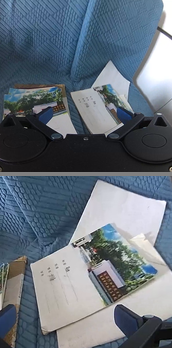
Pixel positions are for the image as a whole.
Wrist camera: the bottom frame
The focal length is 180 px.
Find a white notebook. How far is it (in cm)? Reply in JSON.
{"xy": [62, 291], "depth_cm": 30.1}
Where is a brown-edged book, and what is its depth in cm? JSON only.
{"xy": [14, 289], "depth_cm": 34.4}
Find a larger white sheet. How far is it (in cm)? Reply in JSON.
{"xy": [125, 209], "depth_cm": 36.0}
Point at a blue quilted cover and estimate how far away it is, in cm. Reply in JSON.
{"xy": [4, 195], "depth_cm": 35.2}
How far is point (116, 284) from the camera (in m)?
0.26
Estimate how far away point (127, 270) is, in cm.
27.2
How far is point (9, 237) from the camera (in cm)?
43.2
